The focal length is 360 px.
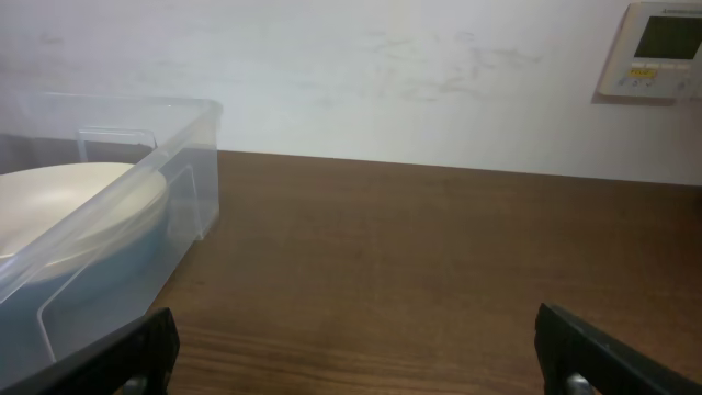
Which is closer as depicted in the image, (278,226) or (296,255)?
(296,255)

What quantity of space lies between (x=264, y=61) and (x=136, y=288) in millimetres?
412

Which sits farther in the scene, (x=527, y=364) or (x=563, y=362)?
(x=527, y=364)

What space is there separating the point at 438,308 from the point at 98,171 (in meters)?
0.403

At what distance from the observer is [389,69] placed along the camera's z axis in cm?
56.4

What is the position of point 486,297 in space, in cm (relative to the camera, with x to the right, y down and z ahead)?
(13.5, 9.9, 34.7)

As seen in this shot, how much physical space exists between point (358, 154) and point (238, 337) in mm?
404

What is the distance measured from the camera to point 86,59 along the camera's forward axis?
0.600m

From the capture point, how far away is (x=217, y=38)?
567 millimetres

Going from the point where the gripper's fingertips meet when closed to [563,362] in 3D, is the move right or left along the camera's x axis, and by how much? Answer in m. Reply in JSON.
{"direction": "right", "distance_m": 0.051}

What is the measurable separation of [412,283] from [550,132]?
397 millimetres

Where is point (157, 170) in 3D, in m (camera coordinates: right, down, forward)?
(-0.148, -0.020, 0.276)

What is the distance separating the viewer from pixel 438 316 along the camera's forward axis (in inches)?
12.75

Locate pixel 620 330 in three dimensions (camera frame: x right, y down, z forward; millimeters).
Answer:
(246, 122, 318)

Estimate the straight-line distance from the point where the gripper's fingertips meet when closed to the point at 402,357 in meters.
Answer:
0.217

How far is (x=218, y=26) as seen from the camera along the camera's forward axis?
55.9cm

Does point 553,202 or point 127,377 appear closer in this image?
point 127,377

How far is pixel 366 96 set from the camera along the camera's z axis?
0.586 meters

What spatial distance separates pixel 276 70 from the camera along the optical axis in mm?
581

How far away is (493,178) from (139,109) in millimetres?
524

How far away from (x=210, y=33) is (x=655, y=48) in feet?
2.166

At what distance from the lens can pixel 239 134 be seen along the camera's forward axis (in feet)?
2.087

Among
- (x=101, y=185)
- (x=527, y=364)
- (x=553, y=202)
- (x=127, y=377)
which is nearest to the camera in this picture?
(x=127, y=377)

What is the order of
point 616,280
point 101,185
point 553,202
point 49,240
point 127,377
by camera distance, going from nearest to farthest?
1. point 127,377
2. point 49,240
3. point 616,280
4. point 101,185
5. point 553,202

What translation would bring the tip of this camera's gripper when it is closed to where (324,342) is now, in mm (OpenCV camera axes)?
(-19, 86, 198)

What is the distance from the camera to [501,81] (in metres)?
0.553

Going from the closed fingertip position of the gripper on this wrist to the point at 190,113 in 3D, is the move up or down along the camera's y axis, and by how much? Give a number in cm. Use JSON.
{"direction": "up", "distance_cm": 13.2}
